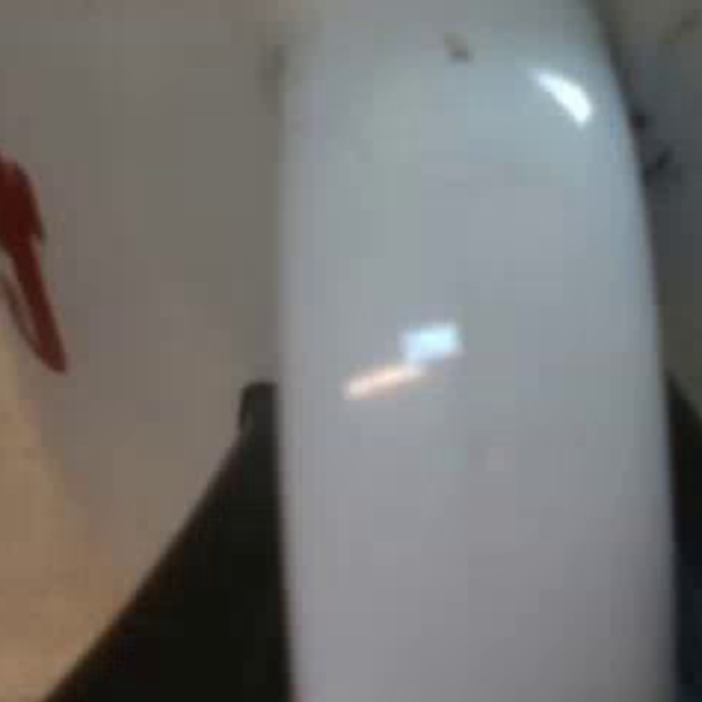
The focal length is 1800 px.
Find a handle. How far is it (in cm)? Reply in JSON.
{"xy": [466, 336], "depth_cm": 7.9}
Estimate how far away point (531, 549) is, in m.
0.076
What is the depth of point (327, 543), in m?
0.076
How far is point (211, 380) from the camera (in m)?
0.131
